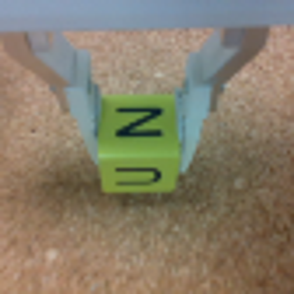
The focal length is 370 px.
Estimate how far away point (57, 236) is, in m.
0.192
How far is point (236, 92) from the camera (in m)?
0.244
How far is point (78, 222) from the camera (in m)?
0.196
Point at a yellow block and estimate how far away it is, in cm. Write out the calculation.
Location: (138, 145)
Edge pixels: (99, 143), (176, 143)
Size in the image = 176 − 99 = 77 px
Physical size ≈ 3.4 cm
Depth = focal length × physical size ÷ size in the image = 370 × 3.4 ÷ 77 = 16.3 cm
